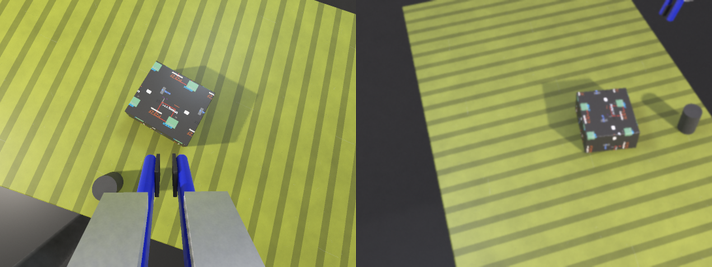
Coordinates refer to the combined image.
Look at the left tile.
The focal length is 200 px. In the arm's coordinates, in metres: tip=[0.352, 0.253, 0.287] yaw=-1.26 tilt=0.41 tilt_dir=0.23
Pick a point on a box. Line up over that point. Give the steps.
Box: at (170, 104)
Going straight down, the gripper lands at: (161, 155)
Gap right in the picture ≈ 0.015 m
Gap up in the picture ≈ 0.095 m
Picture right, in the arm's axes = (cos(yaw), sin(yaw)) = (cos(-1.26), sin(-1.26)) = (0.306, -0.952)
Picture up, in the arm's axes = (-sin(yaw), cos(yaw)) = (0.952, 0.306)
Move = gap right · picture right + gap up · picture up = 0.015 · (0.306, -0.952) + 0.095 · (0.952, 0.306) = (0.095, 0.015) m
Target = tip + move = (0.352, 0.253) + (0.095, 0.015) = (0.447, 0.268) m
Distance to move = √(0.095² + 0.015²) = 0.096 m
Lined up already (within 0.02 m)? 0.096 ≥ 0.02, so no
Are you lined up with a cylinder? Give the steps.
Cylinder: at (107, 184)
Going straight down, the gripper lands at: (161, 155)
Gap right in the picture ≈ -0.092 m
Gap up in the picture ≈ -0.046 m
Picture right, in the arm's axes = (cos(yaw), sin(yaw)) = (cos(-1.26), sin(-1.26)) = (0.306, -0.952)
Picture up, in the arm's axes = (-sin(yaw), cos(yaw)) = (0.952, 0.306)
Move = gap right · picture right + gap up · picture up = -0.092 · (0.306, -0.952) + (-0.046) · (0.952, 0.306) = (-0.072, 0.074) m
Target = tip + move = (0.352, 0.253) + (-0.072, 0.074) = (0.280, 0.327) m
Distance to move = √((-0.072)² + 0.074²) = 0.103 m
Lined up (within 0.02 m)? 0.103 ≥ 0.02, so no
